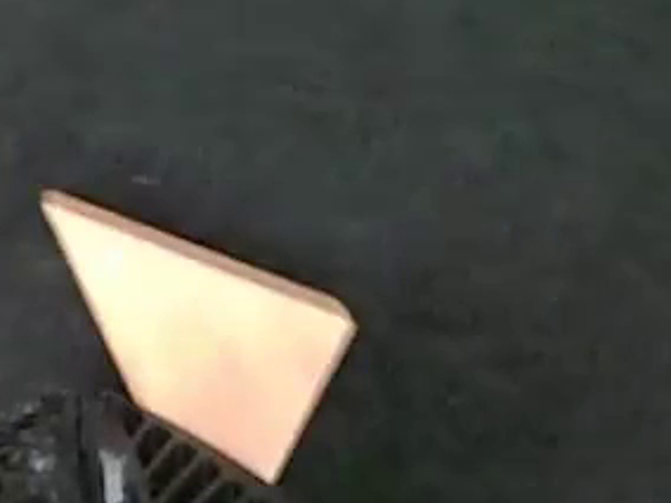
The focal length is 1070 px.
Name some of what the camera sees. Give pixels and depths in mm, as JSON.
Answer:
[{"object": "tan triangle", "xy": [216, 341], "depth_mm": 115}]

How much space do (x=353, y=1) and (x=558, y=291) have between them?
40 mm

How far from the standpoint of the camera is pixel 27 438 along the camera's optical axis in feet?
0.360

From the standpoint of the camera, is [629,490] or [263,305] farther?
[629,490]

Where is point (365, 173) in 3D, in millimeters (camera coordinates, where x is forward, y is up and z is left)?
(116, 8, -3)

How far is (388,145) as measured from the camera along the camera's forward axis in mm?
115

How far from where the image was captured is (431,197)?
11.8cm

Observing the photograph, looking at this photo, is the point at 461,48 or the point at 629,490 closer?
the point at 461,48

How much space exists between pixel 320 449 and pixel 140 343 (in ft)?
0.085

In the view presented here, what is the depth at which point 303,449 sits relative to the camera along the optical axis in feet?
0.414

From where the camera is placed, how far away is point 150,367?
0.116m

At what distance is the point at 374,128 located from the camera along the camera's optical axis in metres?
0.114

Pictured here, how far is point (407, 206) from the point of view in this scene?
0.386 feet

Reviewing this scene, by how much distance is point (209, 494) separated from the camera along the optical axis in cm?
10.6

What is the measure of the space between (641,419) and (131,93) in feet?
0.231

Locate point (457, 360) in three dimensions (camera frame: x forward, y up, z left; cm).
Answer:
(12.5, -1.2, -1.4)
